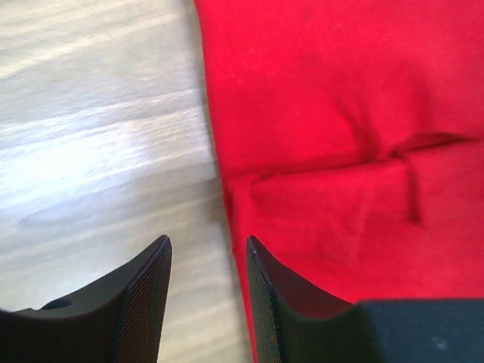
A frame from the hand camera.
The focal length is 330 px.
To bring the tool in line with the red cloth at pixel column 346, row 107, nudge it right.
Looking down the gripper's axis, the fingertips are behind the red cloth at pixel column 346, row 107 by 10 cm.
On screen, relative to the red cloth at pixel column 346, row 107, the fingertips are lower.
